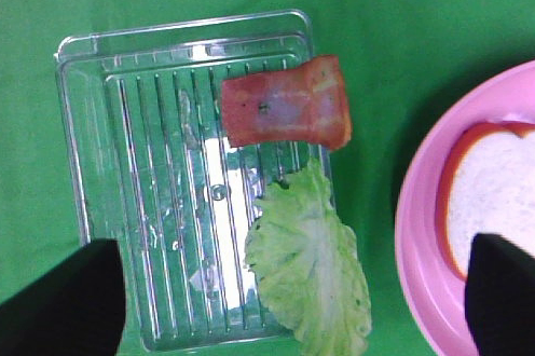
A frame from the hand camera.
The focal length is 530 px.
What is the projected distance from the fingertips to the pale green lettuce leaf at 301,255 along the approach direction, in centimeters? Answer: 16.6
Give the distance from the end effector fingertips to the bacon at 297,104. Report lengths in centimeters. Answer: 19.6
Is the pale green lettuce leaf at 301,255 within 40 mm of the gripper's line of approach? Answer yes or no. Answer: No.
